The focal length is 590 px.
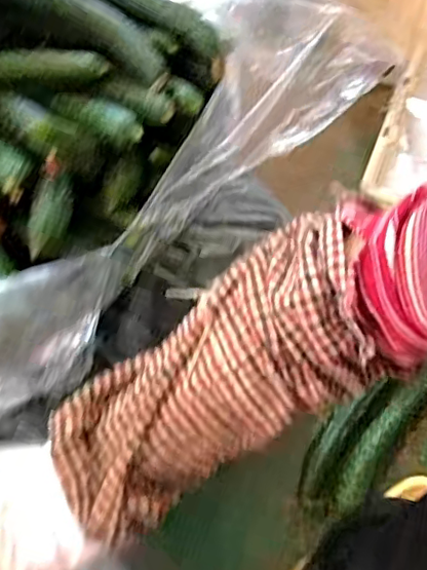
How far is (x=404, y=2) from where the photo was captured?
94.6 centimetres

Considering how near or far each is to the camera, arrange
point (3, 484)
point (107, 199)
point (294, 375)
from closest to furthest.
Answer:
point (294, 375) → point (3, 484) → point (107, 199)

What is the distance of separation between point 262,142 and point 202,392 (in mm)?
271

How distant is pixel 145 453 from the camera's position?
35.0 cm

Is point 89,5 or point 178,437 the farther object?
point 89,5

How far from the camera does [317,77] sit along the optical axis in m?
0.539

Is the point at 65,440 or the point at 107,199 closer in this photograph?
the point at 65,440

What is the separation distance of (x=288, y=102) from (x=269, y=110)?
0.021 meters

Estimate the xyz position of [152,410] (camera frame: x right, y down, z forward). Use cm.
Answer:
(-3.0, 6.6, 35.1)

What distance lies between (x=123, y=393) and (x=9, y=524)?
8.8cm

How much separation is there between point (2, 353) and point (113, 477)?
0.485ft

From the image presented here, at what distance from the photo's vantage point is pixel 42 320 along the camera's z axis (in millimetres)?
469

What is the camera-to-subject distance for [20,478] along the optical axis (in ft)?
1.294

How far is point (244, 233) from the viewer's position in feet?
2.167

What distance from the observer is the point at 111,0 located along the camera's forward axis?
1.795 feet

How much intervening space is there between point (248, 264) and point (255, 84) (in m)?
0.277

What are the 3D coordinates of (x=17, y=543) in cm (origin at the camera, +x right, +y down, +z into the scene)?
(-10.2, 13.6, 37.3)

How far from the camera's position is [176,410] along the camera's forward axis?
0.350m

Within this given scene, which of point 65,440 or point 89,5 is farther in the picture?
point 89,5

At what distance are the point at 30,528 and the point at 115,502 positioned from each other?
0.217ft

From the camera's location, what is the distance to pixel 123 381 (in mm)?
390

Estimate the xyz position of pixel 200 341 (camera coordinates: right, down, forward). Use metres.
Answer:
(-0.005, 0.030, 0.351)

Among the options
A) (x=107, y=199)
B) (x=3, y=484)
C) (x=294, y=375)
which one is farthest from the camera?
(x=107, y=199)
